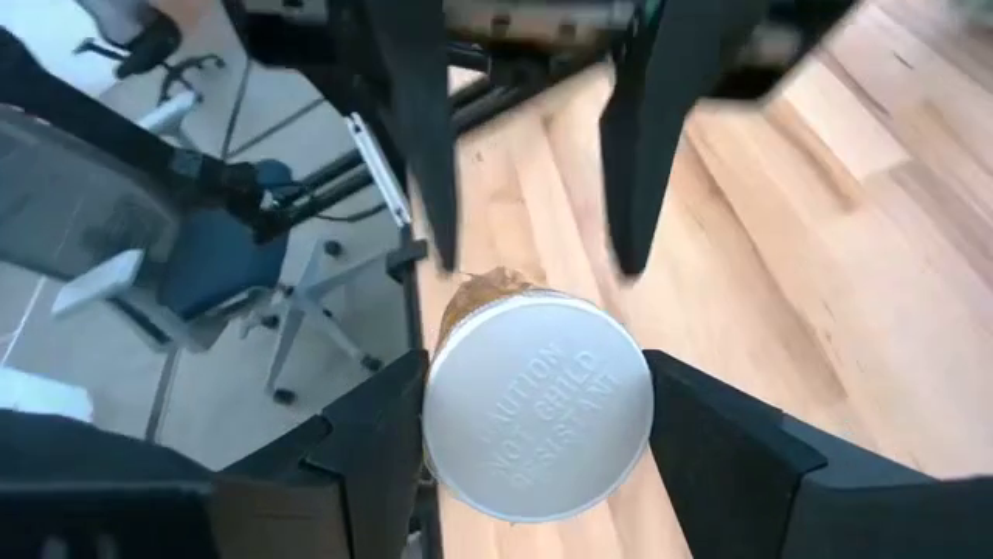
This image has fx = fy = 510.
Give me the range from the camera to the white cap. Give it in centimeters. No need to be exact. 9
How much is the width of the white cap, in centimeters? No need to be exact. 4
